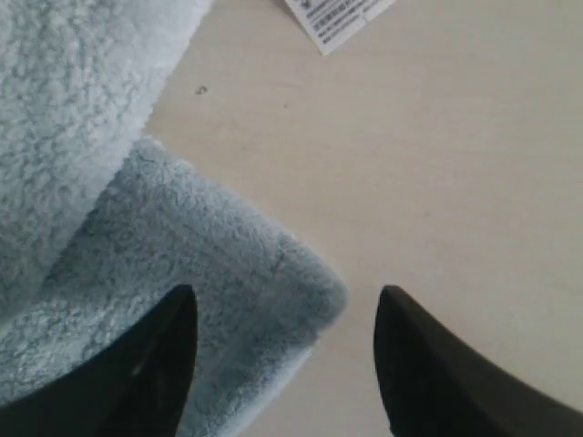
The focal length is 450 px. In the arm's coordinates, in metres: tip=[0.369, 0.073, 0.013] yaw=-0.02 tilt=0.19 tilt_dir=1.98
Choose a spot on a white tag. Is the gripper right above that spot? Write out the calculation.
White tag: pixel (341, 19)
Where the gripper would land: (291, 298)
Error right in the image ≈ 0.011 m
Error up in the image ≈ 0.079 m
Image right, in the arm's axes = (cos(yaw), sin(yaw)) = (cos(-0.02), sin(-0.02)) = (1.000, -0.020)
Image up, in the arm's axes = (-sin(yaw), cos(yaw)) = (0.020, 1.000)
Move = error right · image right + error up · image up = 0.011 · (1.000, -0.020) + 0.079 · (0.020, 1.000) = (0.013, 0.079) m
Goal = tip + move = (0.369, 0.073) + (0.013, 0.079) = (0.382, 0.152) m
Length of the move = √(0.013² + 0.079²) = 0.080 m
Lined up (within 0.02 m)? 0.080 ≥ 0.02, so no
